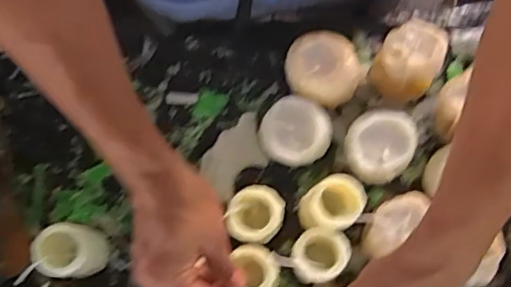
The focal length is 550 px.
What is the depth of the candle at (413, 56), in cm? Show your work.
Opposite edges: (432, 23), (387, 102)
Physical size ≈ 10.5 cm
Size in pixels = √((432 - 387)² + (102 - 23)²) = 91 px
Distance = focal length · physical size / size in pixels = 550 · 10.5 / 91 = 63.5 cm
